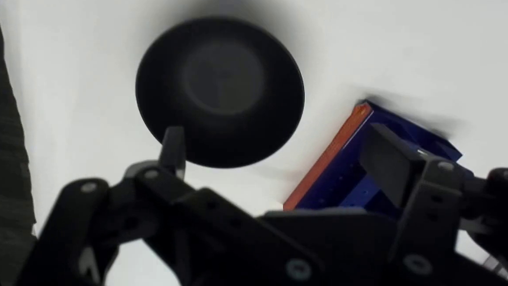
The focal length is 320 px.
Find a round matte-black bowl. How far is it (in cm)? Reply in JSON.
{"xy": [222, 79], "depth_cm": 39.0}
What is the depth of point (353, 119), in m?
0.399
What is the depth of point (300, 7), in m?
0.358
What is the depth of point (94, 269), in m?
0.079
